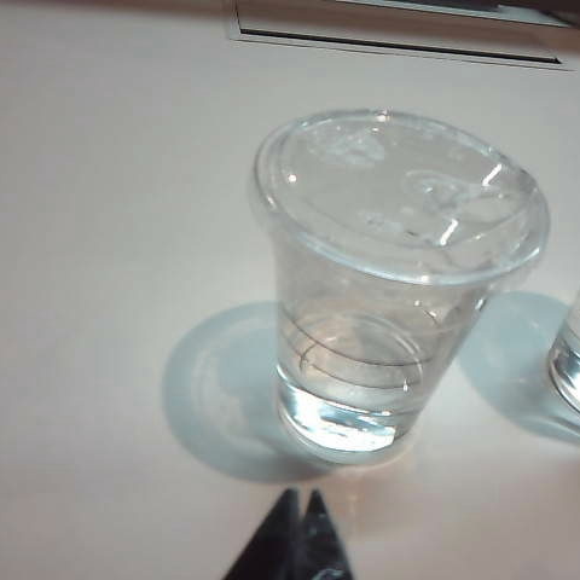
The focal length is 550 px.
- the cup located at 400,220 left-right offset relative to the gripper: 0.02 m to the right.
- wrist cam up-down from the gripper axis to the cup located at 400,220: 0.02 m up.
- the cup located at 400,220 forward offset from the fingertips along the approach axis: 0.09 m.
